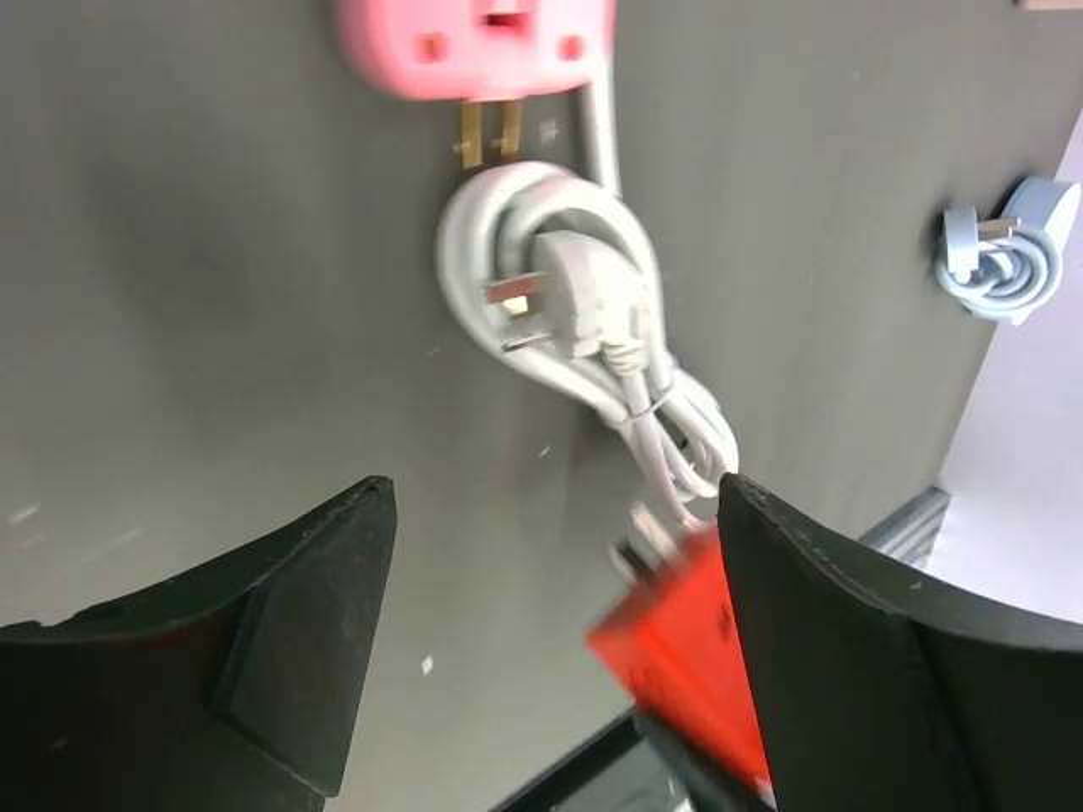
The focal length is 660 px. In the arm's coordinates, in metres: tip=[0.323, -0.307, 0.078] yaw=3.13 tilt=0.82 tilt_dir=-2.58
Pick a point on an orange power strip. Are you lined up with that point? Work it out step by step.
Orange power strip: pixel (667, 641)
Where the gripper would land if lowered straight down: (412, 403)
Gap right in the image ≈ 0.031 m
Gap up in the image ≈ -0.059 m
Image right, in the arm's axes = (cos(yaw), sin(yaw)) = (cos(3.13), sin(3.13)) = (-1.000, 0.012)
Image up, in the arm's axes = (-sin(yaw), cos(yaw)) = (-0.012, -1.000)
Move = gap right · image right + gap up · image up = 0.031 · (-1.000, 0.012) + (-0.059) · (-0.012, -1.000) = (-0.030, 0.059) m
Goal = tip + move = (0.323, -0.307) + (-0.030, 0.059) = (0.293, -0.248) m
Length of the move = √((-0.030)² + 0.059²) = 0.066 m
Lined up (within 0.02 m)? 0.066 ≥ 0.02, so no
